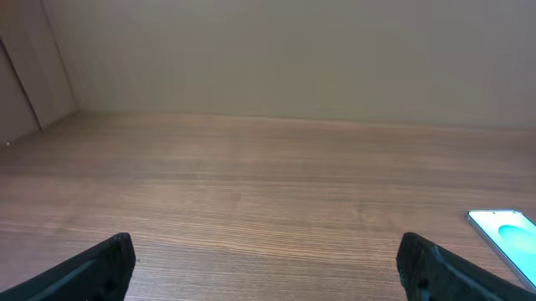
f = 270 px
left or right of the jaws: the phone right
How far forward of the tool tip is the phone, along the tool axis? 18.3 cm
